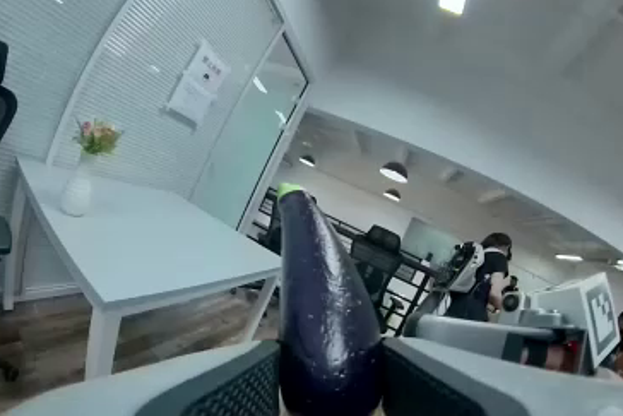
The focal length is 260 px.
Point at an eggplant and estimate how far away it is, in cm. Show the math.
Location: (319, 312)
Opposite edges: (280, 314), (375, 313)
Apparent span = sqrt((375 - 280)^2 + (314 - 313)^2) = 95 px
Actual span ≈ 3.9 cm
Depth = focal length * actual span / apparent span = 260 * 3.9 / 95 = 10.7 cm
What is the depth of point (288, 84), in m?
2.547
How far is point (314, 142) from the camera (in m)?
5.169
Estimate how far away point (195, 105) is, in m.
1.529
